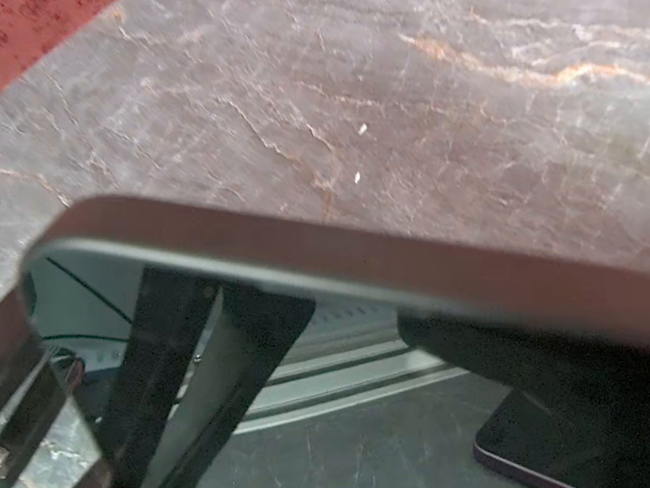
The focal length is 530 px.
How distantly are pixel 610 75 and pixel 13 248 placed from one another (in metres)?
0.339

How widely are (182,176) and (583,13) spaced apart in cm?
24.4

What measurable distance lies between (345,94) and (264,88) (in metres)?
0.052

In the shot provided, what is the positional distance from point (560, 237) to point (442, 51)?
12.3 centimetres

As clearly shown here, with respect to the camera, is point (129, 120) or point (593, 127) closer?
point (593, 127)

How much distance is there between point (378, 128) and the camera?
0.286 m

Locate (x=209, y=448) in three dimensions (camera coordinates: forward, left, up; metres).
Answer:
(0.075, 0.015, -0.024)

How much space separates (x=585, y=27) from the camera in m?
0.280

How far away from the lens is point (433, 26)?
0.306 meters

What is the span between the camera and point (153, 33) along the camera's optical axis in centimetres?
36.5

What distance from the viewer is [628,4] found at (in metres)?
0.278

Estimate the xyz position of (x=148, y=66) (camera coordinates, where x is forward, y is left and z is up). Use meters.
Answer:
(0.353, 0.119, 0.114)

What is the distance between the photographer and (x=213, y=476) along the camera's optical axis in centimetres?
8.1

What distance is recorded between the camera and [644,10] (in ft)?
0.901

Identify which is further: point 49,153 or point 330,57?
point 49,153

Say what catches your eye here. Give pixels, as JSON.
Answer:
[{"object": "phone", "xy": [376, 437]}]

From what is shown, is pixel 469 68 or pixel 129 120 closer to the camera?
pixel 469 68

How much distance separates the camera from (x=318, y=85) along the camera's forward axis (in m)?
0.309
